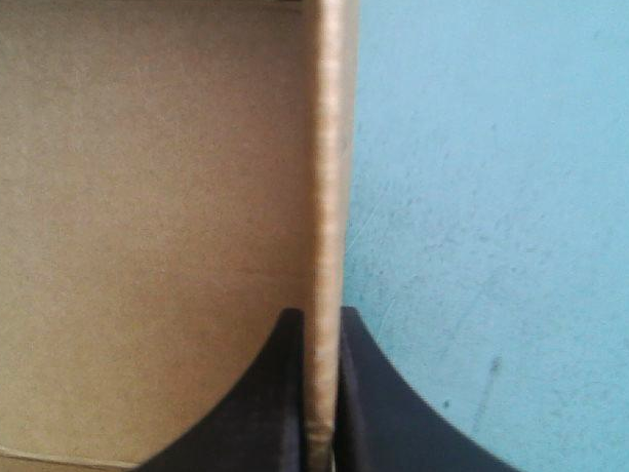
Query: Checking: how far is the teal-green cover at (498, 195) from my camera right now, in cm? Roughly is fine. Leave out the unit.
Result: 32
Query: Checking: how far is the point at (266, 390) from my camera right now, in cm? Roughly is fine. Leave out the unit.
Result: 8
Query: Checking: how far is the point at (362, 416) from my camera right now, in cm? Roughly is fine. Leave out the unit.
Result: 8
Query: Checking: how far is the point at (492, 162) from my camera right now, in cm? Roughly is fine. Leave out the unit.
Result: 32
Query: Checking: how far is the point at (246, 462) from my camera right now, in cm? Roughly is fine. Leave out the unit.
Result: 6
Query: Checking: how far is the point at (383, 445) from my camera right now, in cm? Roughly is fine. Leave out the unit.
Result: 7
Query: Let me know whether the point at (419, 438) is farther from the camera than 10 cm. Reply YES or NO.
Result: NO.
